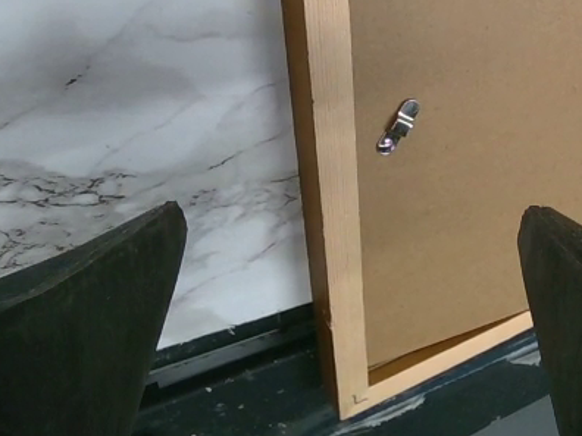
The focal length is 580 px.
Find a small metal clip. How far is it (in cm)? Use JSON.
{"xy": [401, 125], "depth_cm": 21.6}
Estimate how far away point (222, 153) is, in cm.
19.7
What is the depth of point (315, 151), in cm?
19.3
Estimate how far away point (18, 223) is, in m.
0.17
